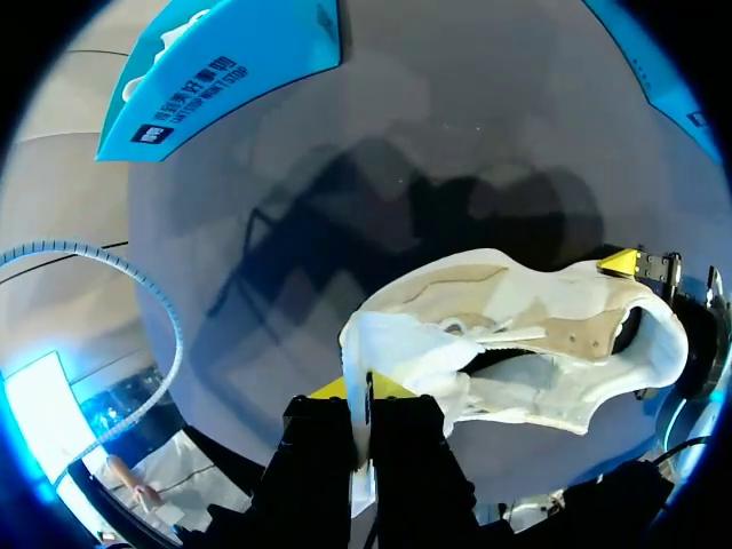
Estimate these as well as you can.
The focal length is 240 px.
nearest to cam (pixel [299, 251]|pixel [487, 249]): Pixel [487, 249].
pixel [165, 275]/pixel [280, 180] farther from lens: Pixel [165, 275].
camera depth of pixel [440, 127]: 17 cm.
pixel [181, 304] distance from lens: 32 cm.
